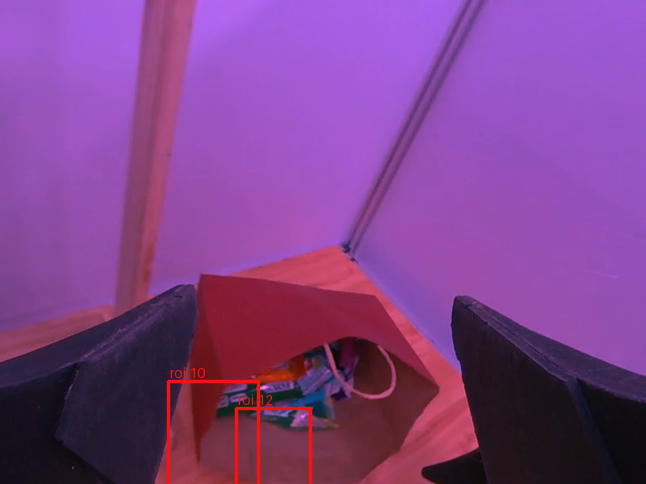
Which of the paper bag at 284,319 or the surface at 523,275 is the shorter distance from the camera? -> The paper bag at 284,319
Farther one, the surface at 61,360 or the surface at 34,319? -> The surface at 34,319
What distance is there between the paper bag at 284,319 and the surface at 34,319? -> 14.8 inches
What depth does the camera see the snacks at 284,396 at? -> 24.8 inches
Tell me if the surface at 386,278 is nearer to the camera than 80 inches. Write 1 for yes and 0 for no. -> 1
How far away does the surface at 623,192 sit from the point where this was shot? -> 26.3 inches
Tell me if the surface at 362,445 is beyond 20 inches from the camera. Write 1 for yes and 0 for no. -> 1
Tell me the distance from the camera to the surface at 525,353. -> 3.7 inches
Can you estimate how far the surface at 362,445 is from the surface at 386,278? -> 18.6 inches
